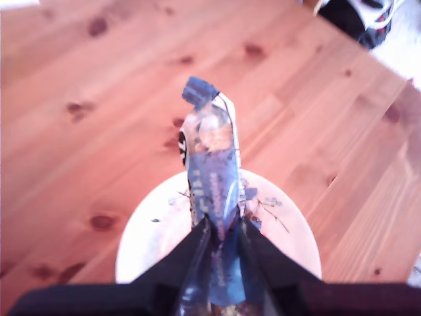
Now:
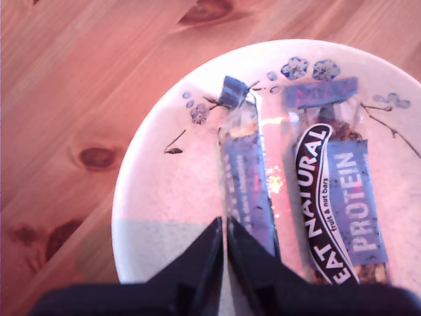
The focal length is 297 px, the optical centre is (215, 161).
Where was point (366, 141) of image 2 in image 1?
[260, 221]
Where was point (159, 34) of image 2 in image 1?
[150, 150]
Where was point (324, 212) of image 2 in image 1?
hidden
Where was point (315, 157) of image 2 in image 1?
hidden
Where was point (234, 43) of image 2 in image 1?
hidden
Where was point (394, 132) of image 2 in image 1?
[276, 218]
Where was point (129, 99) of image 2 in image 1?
[127, 186]
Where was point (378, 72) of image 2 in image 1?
[266, 186]
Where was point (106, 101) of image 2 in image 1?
[112, 186]
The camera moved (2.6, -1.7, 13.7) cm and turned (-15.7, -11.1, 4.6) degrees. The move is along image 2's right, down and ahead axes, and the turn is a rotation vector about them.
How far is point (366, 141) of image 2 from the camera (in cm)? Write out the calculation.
Match in image 1: (260, 221)
Lens distortion: small
With the camera's turn undone = (260, 221) rotated by (15.7, 11.1, -4.6) degrees = (322, 133)
Disparity in x = 322 - 366 = -44 px
Pixels from centre = 322 - 215 = 107 px
Depth = (focal length × move right - pixels from centre × move ahead) / disparity = (297 × 2.6 - 107 × 13.7) / (-44) = (772.2 - 1465.9) / (-44) = -693.7 / (-44) = 15.8 cm
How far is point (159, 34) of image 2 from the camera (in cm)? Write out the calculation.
Match in image 1: (150, 150)
Lens distortion: small
With the camera's turn undone = (150, 150) rotated by (15.7, 11.1, -4.6) degrees = (203, 70)
Disparity in x = 203 - 159 = 44 px
Pixels from centre = 203 - 215 = -12 px
Depth = (focal length × move right - pixels from centre × move ahead) / disparity = (297 × 2.6 - (-12) × 13.7) / 44 = (772.2 - (-164.4)) / 44 = 936.6 / 44 = 21.3 cm
